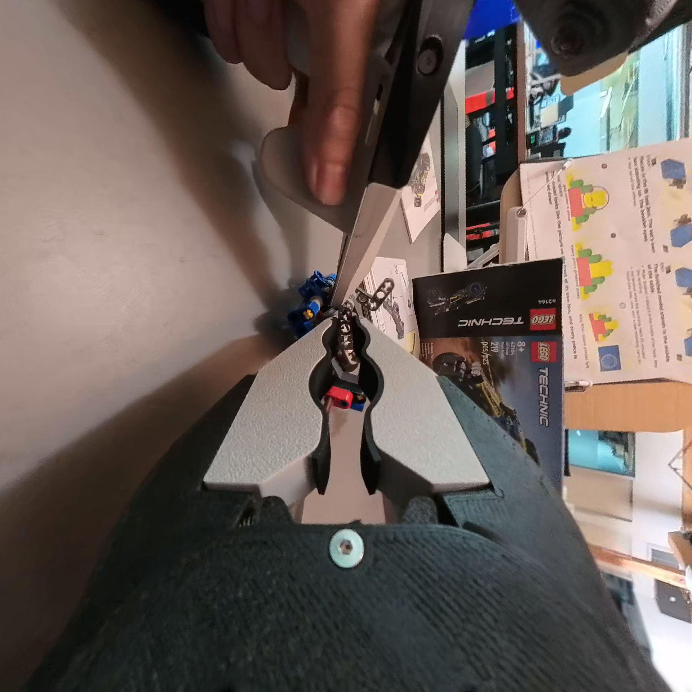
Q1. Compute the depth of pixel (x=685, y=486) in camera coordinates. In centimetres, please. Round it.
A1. I'd estimate 481 cm.

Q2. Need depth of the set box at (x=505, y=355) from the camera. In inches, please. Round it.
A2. Maybe 11 in.

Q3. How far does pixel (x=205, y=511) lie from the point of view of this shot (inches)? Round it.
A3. About 2 in.

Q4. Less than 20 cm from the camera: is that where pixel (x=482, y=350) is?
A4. No.

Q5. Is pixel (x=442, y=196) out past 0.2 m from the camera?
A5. Yes.

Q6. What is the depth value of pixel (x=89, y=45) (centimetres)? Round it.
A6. I'd estimate 10 cm.

